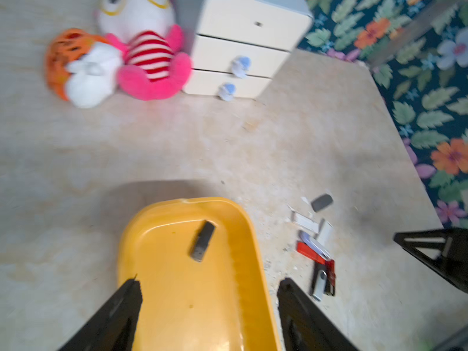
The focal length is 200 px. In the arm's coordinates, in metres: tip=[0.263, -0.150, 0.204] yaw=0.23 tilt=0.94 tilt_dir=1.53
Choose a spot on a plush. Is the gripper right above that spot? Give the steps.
Plush: pixel (138, 27)
Going straight down, the gripper lands at: (164, 276)
Gap right in the picture ≈ -0.080 m
Gap up in the picture ≈ 0.326 m
Picture right, in the arm's axes = (cos(yaw), sin(yaw)) = (cos(0.23), sin(0.23)) = (0.974, 0.228)
Picture up, in the arm's axes = (-sin(yaw), cos(yaw)) = (-0.228, 0.974)
Move = gap right × picture right + gap up × picture up = -0.080 × (0.974, 0.228) + 0.326 × (-0.228, 0.974) = (-0.152, 0.299) m
New position = tip + move = (0.263, -0.150) + (-0.152, 0.299) = (0.111, 0.149) m
Length of the move = √((-0.152)² + 0.299²) = 0.335 m
Lined up (within 0.02 m)? 0.335 ≥ 0.02, so no
